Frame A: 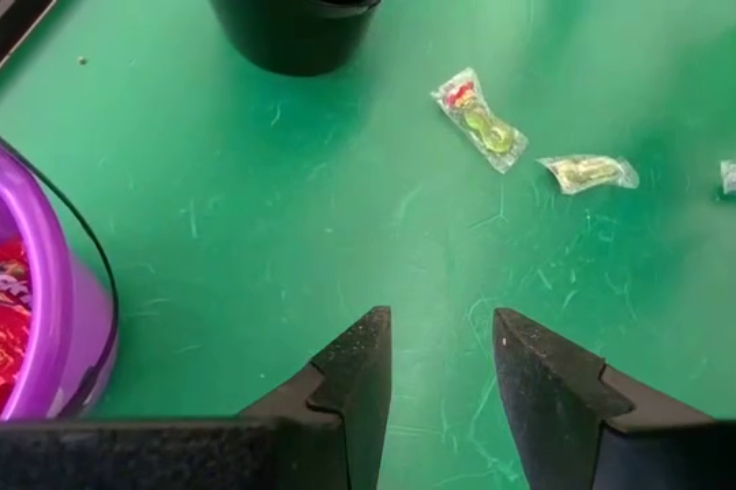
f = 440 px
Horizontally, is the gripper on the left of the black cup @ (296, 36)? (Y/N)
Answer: N.
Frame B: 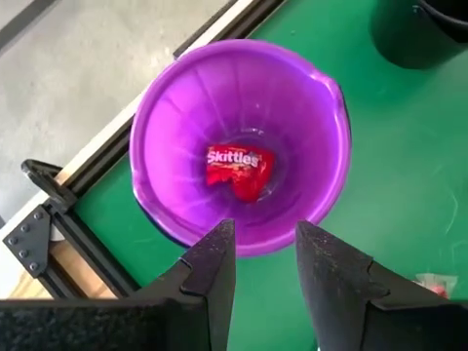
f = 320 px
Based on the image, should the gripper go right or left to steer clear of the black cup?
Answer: Left.
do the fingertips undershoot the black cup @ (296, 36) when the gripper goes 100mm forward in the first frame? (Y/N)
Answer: Y.
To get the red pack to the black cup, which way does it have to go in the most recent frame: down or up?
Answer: Up.
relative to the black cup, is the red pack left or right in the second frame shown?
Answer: Left.
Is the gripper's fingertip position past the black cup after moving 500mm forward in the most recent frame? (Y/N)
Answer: Y.
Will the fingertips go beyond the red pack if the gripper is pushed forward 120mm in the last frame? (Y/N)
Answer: N.
